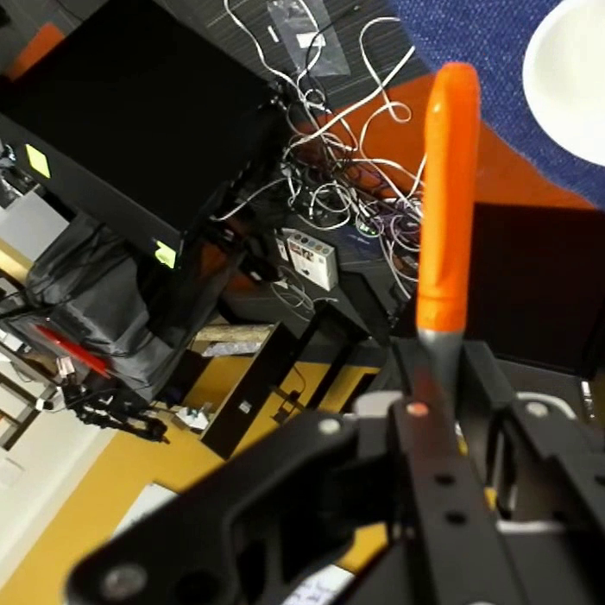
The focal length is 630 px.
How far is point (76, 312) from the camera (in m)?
1.608
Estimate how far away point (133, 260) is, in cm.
172.9
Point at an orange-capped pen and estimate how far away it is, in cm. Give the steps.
Pixel: (453, 97)
Opposite edges: (422, 229), (471, 231)
Apparent size = √((471 − 422)² + (231 − 229)²) = 49 px
Real size ≈ 1.1 cm
Depth = focal length × real size / apparent size = 630 × 1.1 / 49 = 14.1 cm
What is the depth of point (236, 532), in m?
0.094
